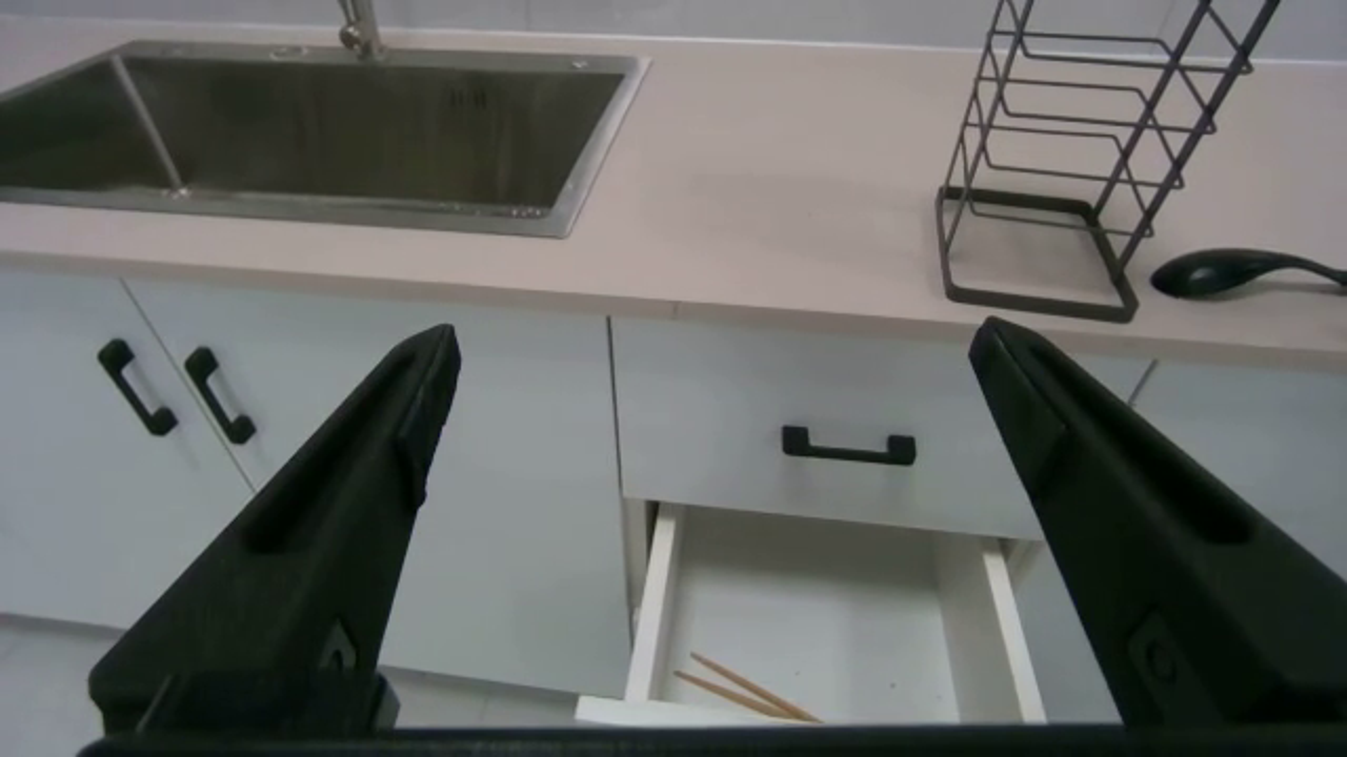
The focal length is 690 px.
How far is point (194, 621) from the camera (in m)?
0.07
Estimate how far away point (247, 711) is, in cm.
6.5
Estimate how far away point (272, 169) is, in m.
0.90
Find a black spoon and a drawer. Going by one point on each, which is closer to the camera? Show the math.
Black spoon: pixel (1209, 272), depth ~ 45.0 cm
Drawer: pixel (857, 612), depth ~ 71.6 cm
Compare the depths: 45.0 < 71.6
Closer to the camera: black spoon
